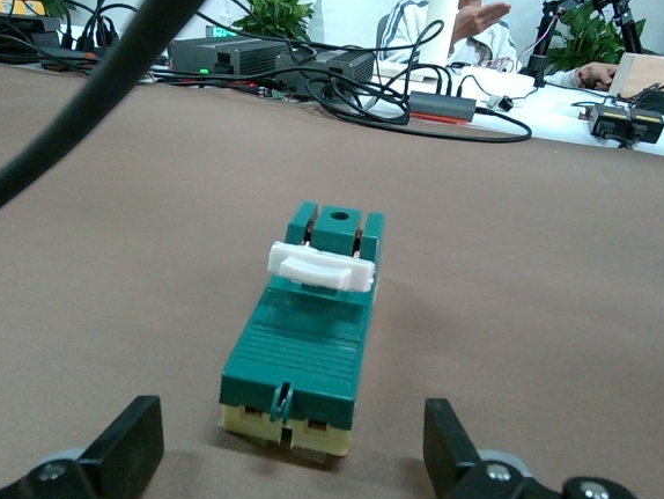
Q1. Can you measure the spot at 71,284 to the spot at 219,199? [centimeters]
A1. 12.8 centimeters

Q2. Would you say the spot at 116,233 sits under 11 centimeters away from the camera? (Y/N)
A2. N

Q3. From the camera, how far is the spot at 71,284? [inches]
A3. 8.8 inches

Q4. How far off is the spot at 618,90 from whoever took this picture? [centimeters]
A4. 110.2 centimeters

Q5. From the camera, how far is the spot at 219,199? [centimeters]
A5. 32.8 centimeters

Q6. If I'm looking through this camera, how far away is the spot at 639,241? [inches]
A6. 12.9 inches

